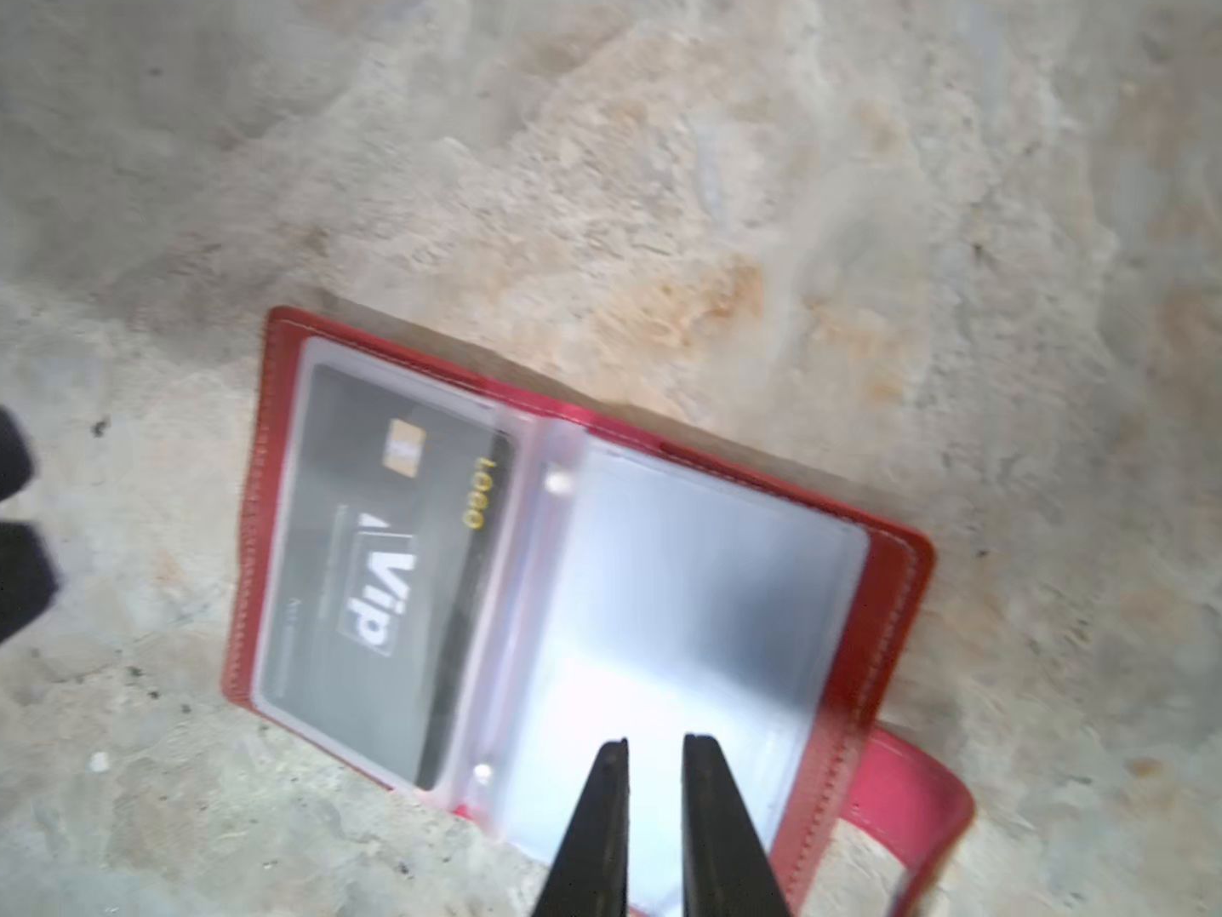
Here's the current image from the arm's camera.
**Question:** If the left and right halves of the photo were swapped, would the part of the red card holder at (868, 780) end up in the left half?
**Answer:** Yes

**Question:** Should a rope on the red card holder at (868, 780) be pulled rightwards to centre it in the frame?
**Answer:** No

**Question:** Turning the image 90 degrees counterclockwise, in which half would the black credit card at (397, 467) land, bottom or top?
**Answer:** Bottom

